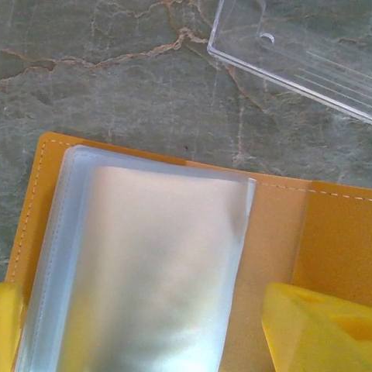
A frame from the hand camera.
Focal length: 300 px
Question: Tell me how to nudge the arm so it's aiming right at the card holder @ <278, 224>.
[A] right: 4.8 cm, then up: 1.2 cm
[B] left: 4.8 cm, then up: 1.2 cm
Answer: A

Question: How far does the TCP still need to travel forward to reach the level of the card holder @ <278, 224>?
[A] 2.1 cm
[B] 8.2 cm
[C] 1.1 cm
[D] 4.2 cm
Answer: A

